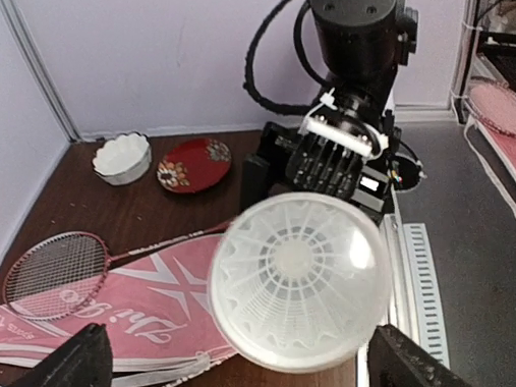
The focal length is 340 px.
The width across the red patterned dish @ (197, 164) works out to 15.6 cm.
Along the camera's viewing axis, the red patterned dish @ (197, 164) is 70.9 cm out.
